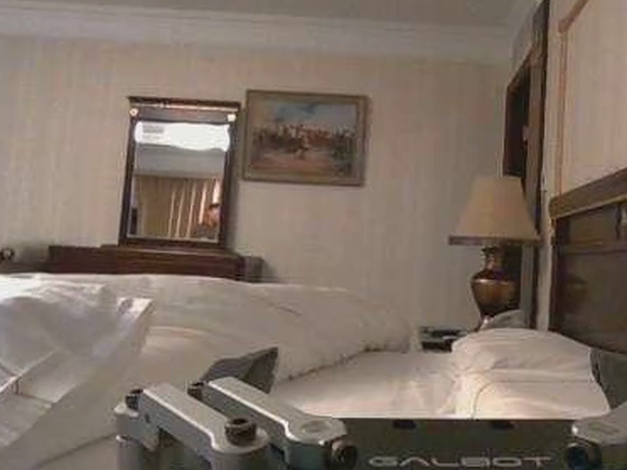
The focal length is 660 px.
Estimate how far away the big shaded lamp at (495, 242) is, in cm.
285.5
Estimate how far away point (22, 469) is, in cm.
72.8
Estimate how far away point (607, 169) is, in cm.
203.4
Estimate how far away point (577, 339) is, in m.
2.12
